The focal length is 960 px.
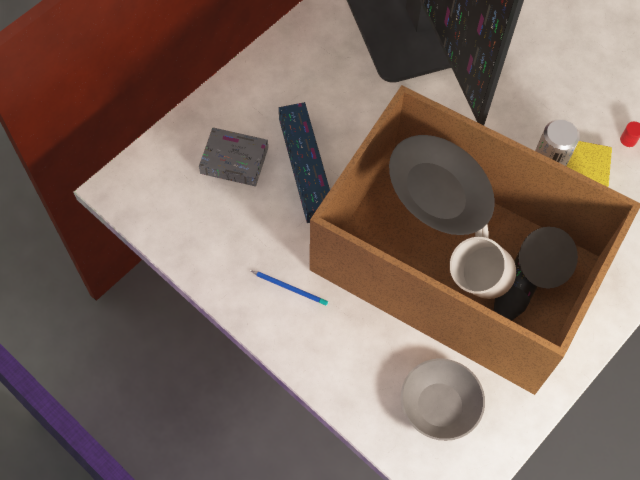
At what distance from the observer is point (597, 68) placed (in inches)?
64.25

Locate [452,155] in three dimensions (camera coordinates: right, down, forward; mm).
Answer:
(193, -123, 1396)

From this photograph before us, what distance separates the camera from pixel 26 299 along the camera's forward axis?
2118 mm

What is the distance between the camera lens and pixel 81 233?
1.873 m

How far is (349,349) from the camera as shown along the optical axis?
1.404 metres

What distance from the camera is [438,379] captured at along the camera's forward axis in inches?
54.30

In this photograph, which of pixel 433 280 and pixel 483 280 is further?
pixel 483 280

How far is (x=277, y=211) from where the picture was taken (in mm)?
1502

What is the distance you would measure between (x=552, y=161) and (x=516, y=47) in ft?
1.211

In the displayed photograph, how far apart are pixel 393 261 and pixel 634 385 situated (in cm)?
100.8

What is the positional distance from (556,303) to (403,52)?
1.650ft

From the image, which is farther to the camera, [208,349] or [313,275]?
[208,349]

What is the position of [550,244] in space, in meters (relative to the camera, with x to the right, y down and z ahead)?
(0.337, 0.007, 1.401)

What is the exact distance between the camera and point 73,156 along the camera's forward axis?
5.493 ft

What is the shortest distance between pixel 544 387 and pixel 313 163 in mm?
486

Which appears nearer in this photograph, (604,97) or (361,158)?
(361,158)

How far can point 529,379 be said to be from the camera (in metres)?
1.344
